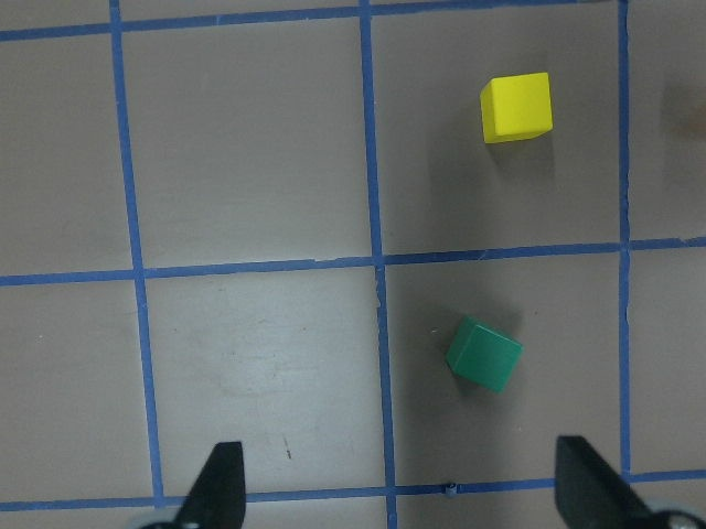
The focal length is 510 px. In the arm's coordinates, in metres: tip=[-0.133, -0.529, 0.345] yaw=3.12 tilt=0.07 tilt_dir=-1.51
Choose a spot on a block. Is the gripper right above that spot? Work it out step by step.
Block: pixel (515, 101)
Where the gripper would land: (373, 309)
Error right in the image: about 0.124 m
Error up in the image: about 0.186 m
Image right, in the arm's axes = (cos(yaw), sin(yaw)) = (cos(3.12), sin(3.12)) = (-1.000, 0.022)
Image up, in the arm's axes = (-sin(yaw), cos(yaw)) = (-0.022, -1.000)
Move = error right * image right + error up * image up = 0.124 * (-1.000, 0.022) + 0.186 * (-0.022, -1.000) = (-0.128, -0.183) m
Target = tip + move = (-0.133, -0.529) + (-0.128, -0.183) = (-0.261, -0.712) m
Distance to move = sqrt((-0.128)^2 + (-0.183)^2) = 0.223 m
Lined up (within 0.02 m)? 0.223 >= 0.02, so no
